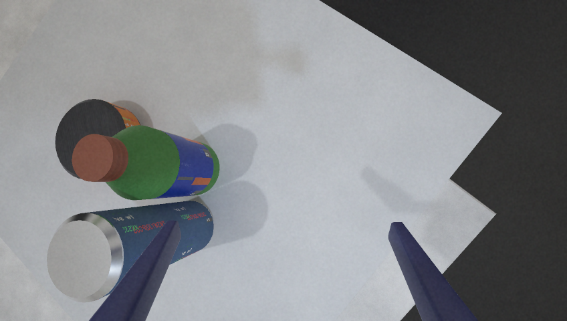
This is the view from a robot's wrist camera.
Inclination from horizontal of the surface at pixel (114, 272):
45 degrees
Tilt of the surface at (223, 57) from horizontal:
0 degrees
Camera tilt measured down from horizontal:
78 degrees
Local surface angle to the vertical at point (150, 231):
0 degrees
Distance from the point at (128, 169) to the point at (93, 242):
4.9 cm
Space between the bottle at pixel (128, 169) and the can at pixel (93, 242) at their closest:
0.5 cm
